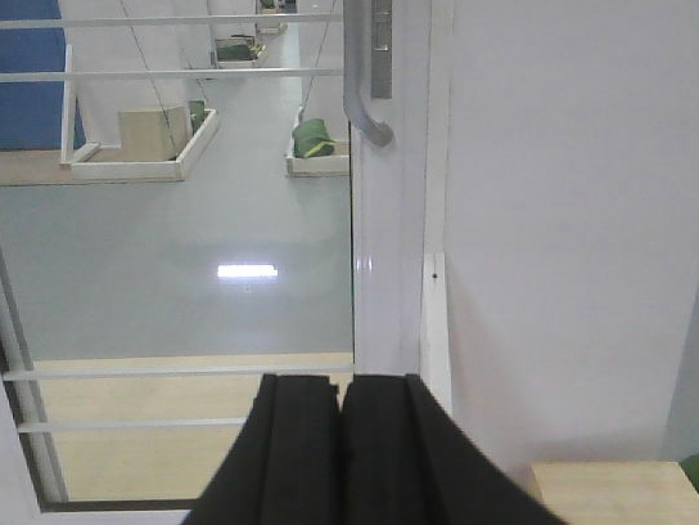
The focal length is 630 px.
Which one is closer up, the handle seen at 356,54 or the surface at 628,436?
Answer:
The handle seen at 356,54
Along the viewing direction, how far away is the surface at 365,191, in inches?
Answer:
~35.7 in
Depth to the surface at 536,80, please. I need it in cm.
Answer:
~86.8 cm
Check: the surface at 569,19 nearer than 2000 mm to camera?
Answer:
Yes
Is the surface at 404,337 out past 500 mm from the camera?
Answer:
Yes
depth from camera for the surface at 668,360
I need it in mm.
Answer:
~1096 mm
